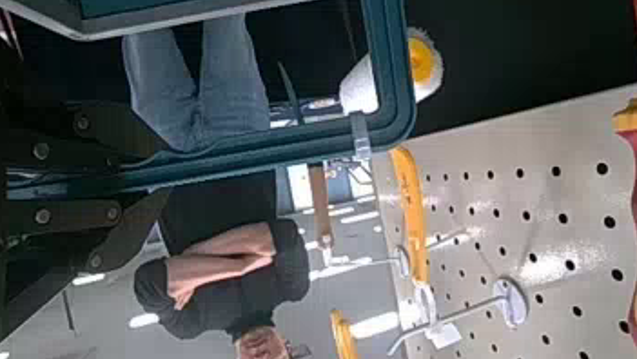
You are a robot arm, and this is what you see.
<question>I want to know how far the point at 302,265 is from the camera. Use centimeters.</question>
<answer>Close to 149.2 cm.</answer>
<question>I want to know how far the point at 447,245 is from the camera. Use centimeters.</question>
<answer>Close to 35.9 cm.</answer>
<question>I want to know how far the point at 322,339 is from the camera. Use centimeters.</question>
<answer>Close to 373.3 cm.</answer>
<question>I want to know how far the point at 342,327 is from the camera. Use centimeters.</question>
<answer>Close to 41.4 cm.</answer>
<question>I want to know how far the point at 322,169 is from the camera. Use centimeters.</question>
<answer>Close to 41.4 cm.</answer>
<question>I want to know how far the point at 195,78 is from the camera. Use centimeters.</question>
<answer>Close to 136.2 cm.</answer>
